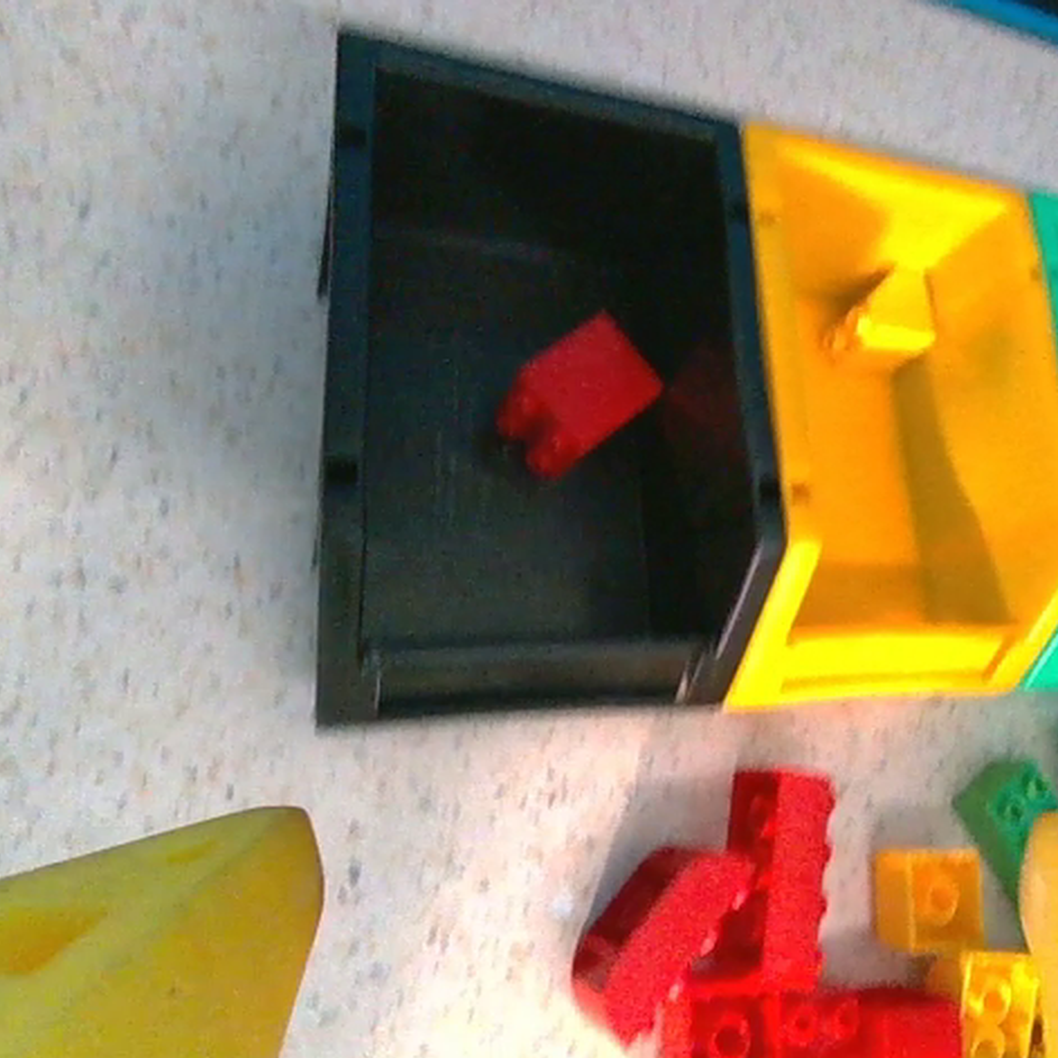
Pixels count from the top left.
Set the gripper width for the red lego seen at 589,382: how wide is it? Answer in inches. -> Around 1.3 in.
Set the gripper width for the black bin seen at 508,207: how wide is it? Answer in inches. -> Around 4.6 in.
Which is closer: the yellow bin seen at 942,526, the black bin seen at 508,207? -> The black bin.
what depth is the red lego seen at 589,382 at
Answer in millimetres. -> Around 280 mm.
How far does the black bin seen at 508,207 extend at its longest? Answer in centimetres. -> Around 17.8 cm.
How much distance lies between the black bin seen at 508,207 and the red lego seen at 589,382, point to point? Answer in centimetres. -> Around 7.0 cm.
